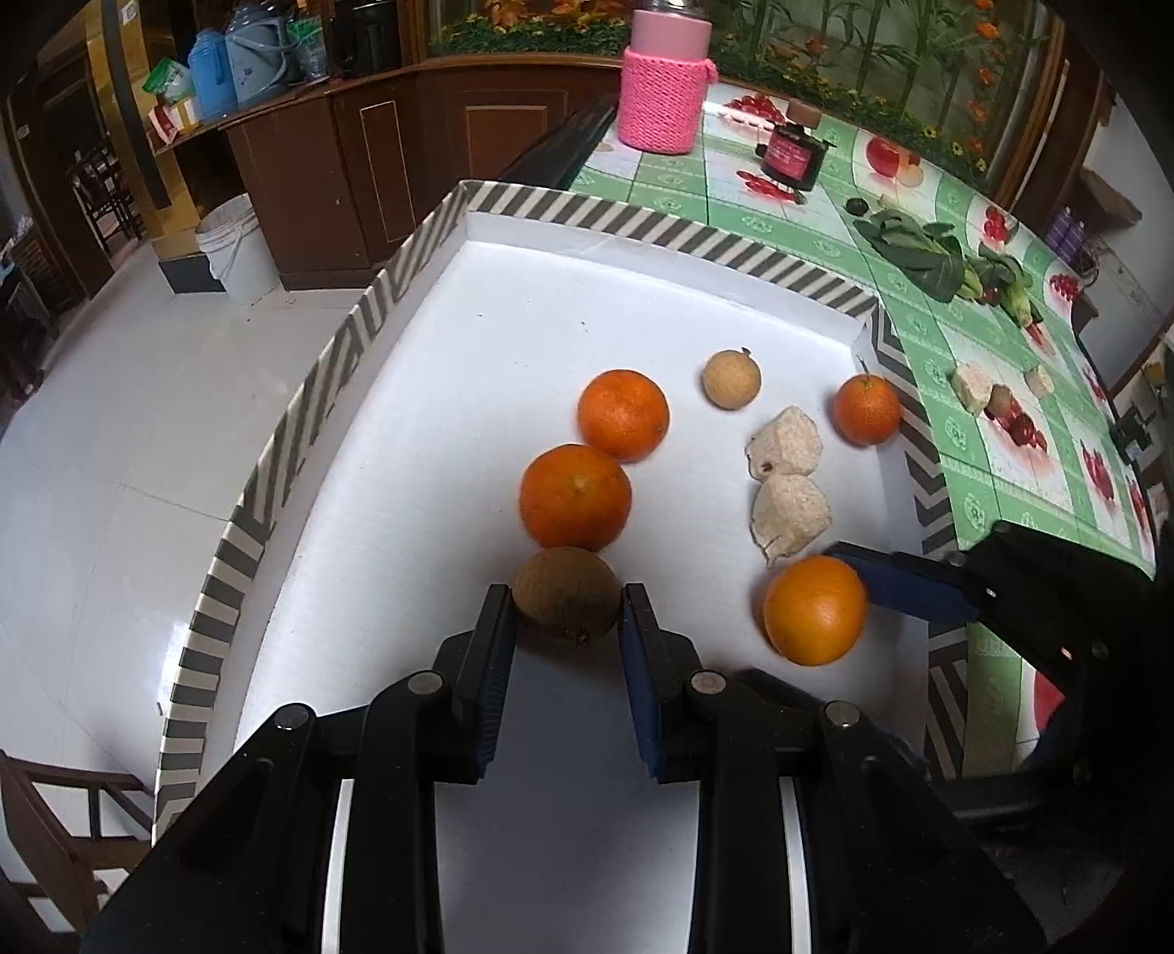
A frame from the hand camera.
Seen from the camera, which direction should I sweep my arm to get from the dark jar over to the brown kiwi: right or left? Answer in JSON. -> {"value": "left"}
To set a cup at the far left of the pair in the image, next to which object should it go, the brown kiwi or the dark jar? Answer in JSON. -> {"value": "the brown kiwi"}
